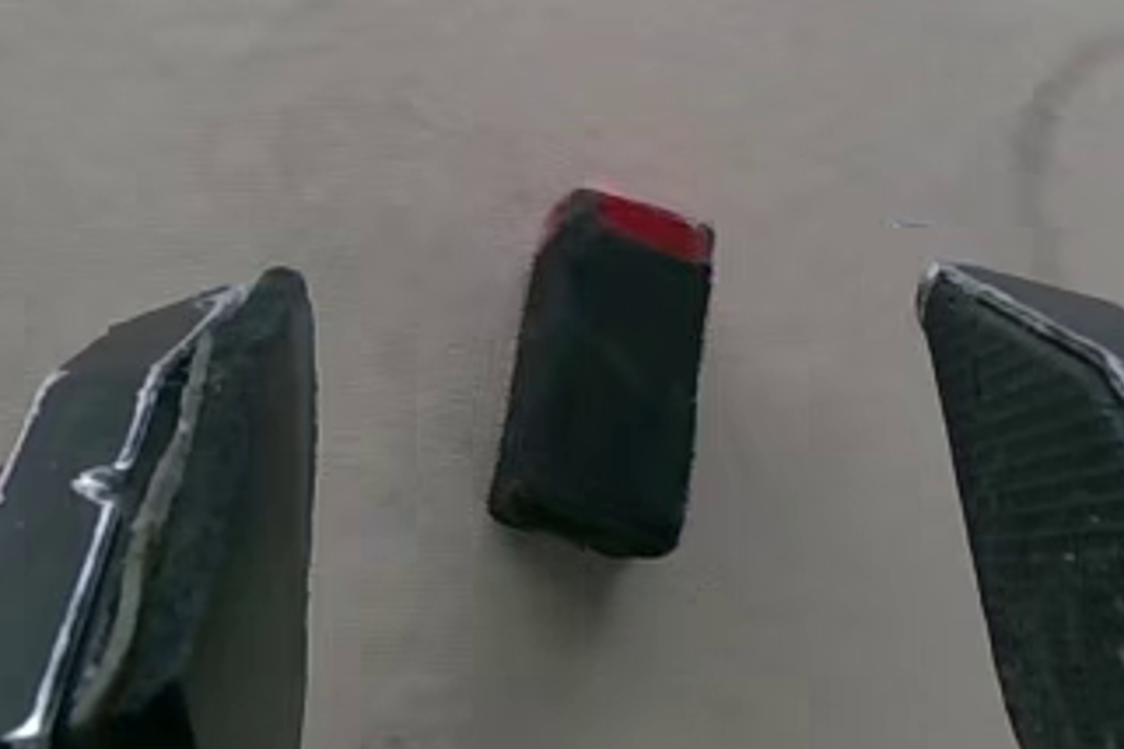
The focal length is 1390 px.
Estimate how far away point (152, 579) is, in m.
0.065
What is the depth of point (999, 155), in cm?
15.5
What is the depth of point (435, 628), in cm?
12.0
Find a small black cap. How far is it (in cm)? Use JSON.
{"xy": [604, 372], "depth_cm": 12.2}
